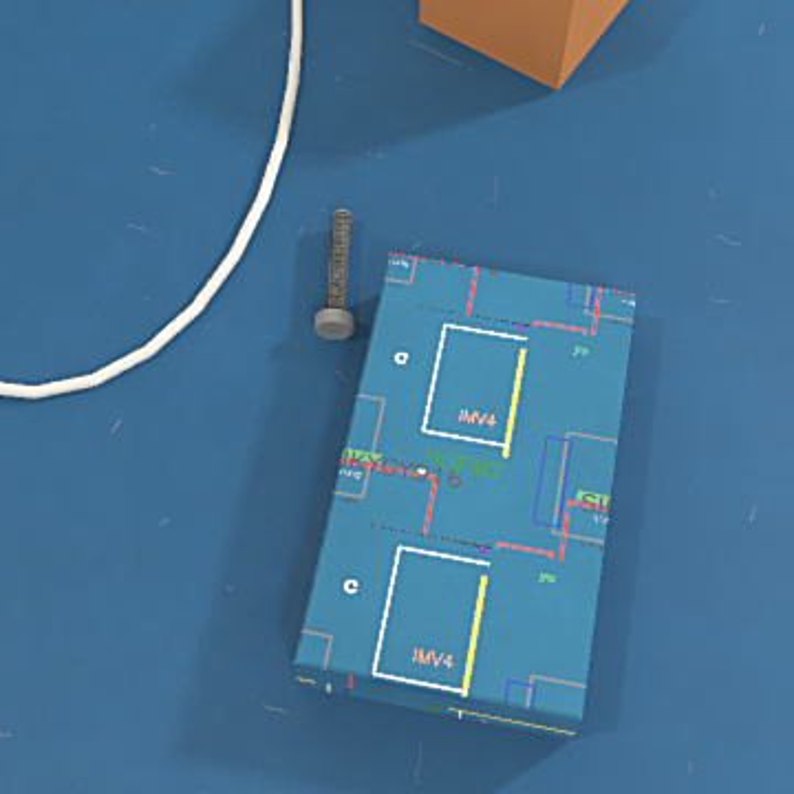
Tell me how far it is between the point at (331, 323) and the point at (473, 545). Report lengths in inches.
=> 3 inches
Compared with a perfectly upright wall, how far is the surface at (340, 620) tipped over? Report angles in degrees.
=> 90°
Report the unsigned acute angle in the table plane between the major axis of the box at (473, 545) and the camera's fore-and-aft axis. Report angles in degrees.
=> 9°
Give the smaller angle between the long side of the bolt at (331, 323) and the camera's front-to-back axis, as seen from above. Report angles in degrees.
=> 0°
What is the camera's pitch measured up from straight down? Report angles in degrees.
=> 28°
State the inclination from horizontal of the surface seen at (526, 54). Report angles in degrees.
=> 90°
